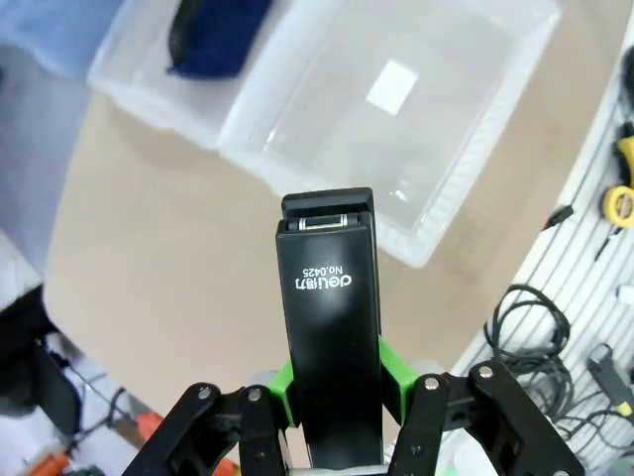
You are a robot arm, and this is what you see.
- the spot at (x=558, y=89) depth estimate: 311 millimeters.
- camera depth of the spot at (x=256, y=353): 432 millimeters.
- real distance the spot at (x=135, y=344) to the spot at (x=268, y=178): 345 millimeters.
